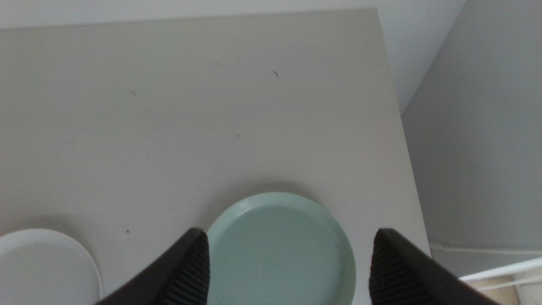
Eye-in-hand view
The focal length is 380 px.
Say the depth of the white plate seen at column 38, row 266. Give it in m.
0.47
